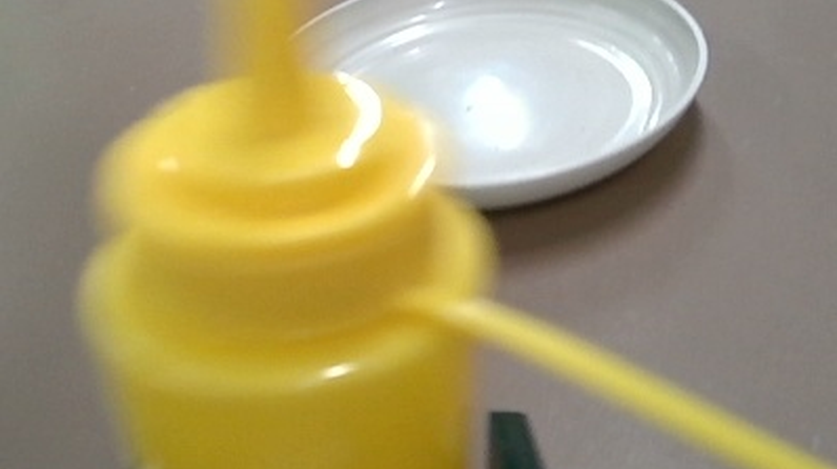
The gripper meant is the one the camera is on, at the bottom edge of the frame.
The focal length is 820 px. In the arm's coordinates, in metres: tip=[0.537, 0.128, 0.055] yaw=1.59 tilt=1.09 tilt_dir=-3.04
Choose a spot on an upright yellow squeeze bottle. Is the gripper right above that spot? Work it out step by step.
Upright yellow squeeze bottle: pixel (284, 362)
Where the gripper would land: (351, 451)
Gap right in the image ~ 0.004 m
Gap up in the image ~ -0.029 m (measured parallel to the ground, though from here the point appears above the landing spot)
Image right, in the arm's axes = (cos(yaw), sin(yaw)) = (cos(1.59), sin(1.59)) = (-0.019, 1.000)
Image up, in the arm's axes = (-sin(yaw), cos(yaw)) = (-1.000, -0.019)
Move = gap right * image right + gap up * image up = 0.004 * (-0.019, 1.000) + (-0.029) * (-1.000, -0.019) = (0.029, 0.005) m
New position = tip + move = (0.537, 0.128) + (0.029, 0.005) = (0.566, 0.133) m
Distance to move = sqrt(0.029**2 + 0.005**2) = 0.029 m
Lined up (within 0.02 m)? 0.029 >= 0.02, so no
